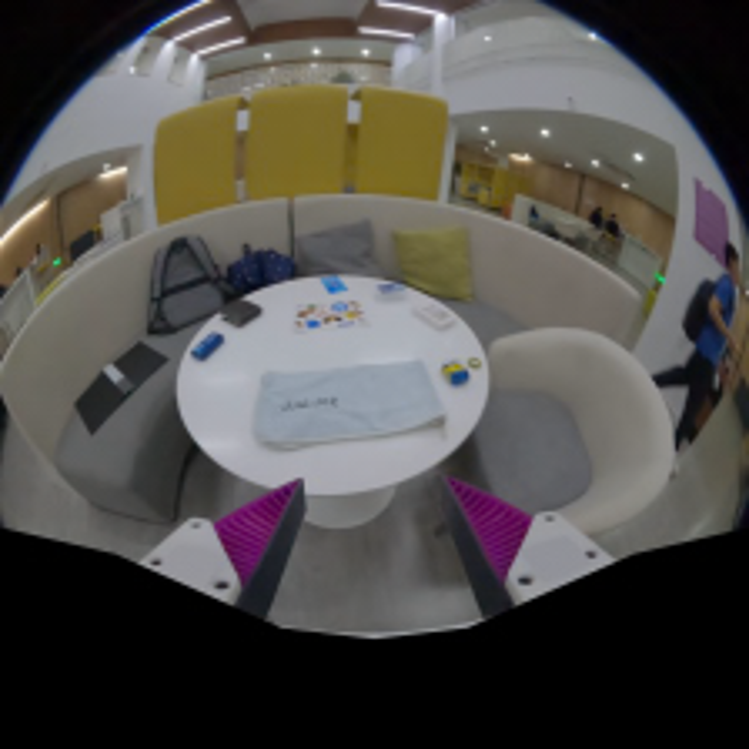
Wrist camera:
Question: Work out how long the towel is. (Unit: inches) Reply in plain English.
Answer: around 15.1 inches

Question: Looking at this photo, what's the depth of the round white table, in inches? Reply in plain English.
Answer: Its depth is about 21.4 inches.

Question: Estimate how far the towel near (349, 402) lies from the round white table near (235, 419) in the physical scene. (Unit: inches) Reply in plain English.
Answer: approx 9.4 inches

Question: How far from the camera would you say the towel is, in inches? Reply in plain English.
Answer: I'd say 23.2 inches.

